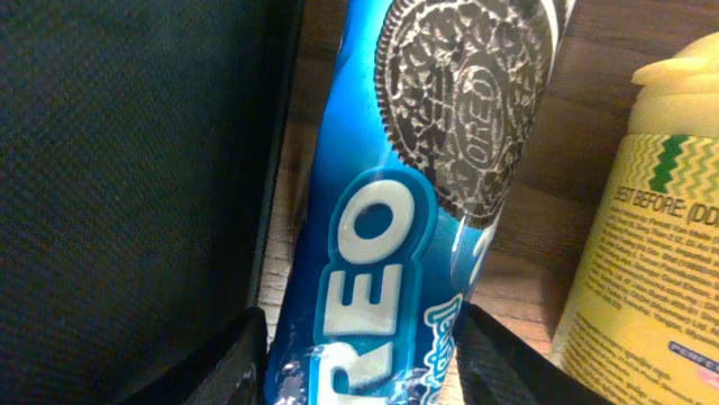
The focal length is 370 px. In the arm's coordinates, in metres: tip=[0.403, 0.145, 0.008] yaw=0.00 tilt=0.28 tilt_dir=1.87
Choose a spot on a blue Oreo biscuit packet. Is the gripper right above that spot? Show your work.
Blue Oreo biscuit packet: pixel (445, 61)
Where the gripper would land: (355, 334)
Gap right in the picture ≈ 0.018 m
Gap up in the picture ≈ 0.065 m
Picture right, in the arm's axes = (cos(yaw), sin(yaw)) = (cos(0.00), sin(0.00)) = (1.000, 0.000)
Picture up, in the arm's axes = (-sin(yaw), cos(yaw)) = (0.000, 1.000)
Move = gap right × picture right + gap up × picture up = 0.018 × (1.000, 0.000) + 0.065 × (0.000, 1.000) = (0.018, 0.065) m
Goal = tip + move = (0.403, 0.145) + (0.018, 0.065) = (0.421, 0.210) m
Distance to move = √(0.018² + 0.065²) = 0.067 m
Lined up (within 0.02 m)? 0.067 ≥ 0.02, so no
